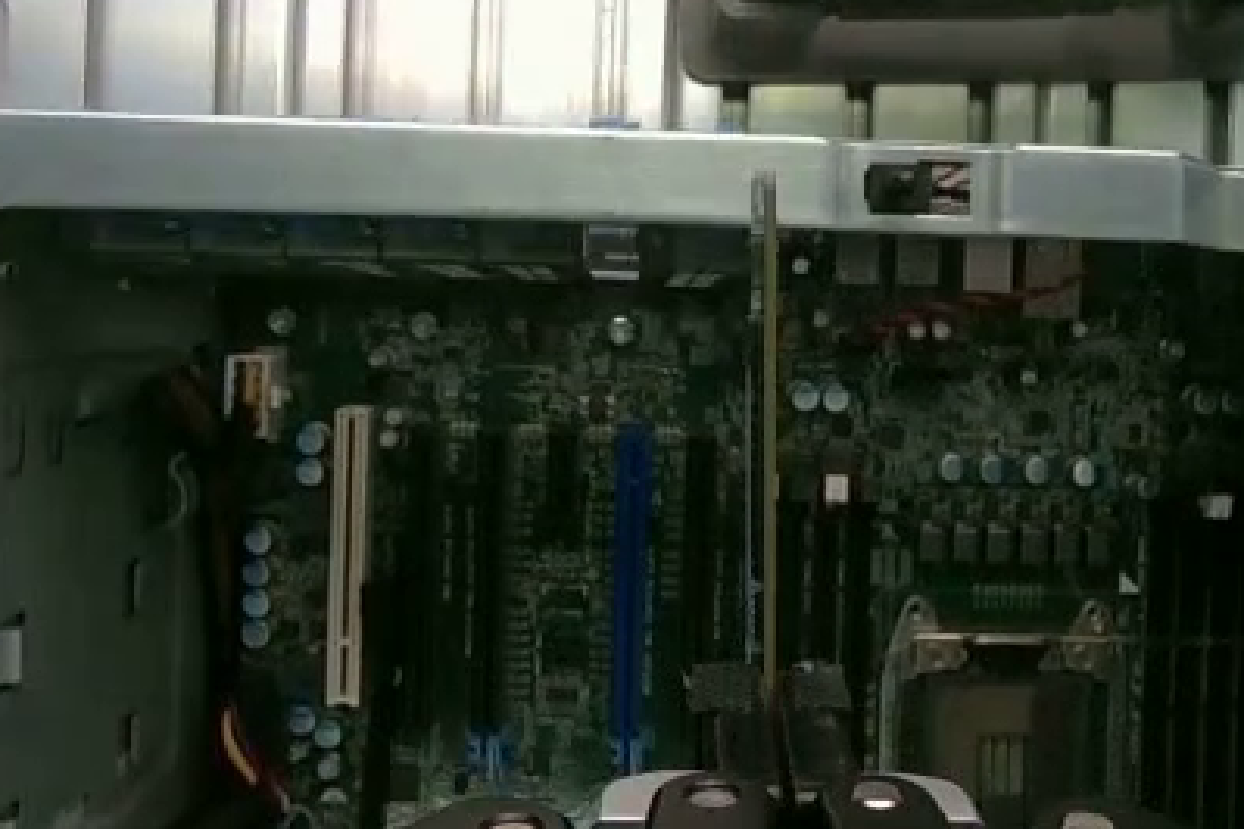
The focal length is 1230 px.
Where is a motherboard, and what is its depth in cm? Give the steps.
Position in the image: (509, 540)
Edge pixels: (238, 572), (1165, 514)
Apparent size = √((1165 − 238)² + (572 − 514)²) = 929 px
True size ≈ 27.9 cm
Depth = focal length × true size / apparent size = 1230 × 27.9 / 929 = 36.9 cm
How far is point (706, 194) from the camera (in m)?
0.221
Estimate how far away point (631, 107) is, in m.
0.389
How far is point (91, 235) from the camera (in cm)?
25.2
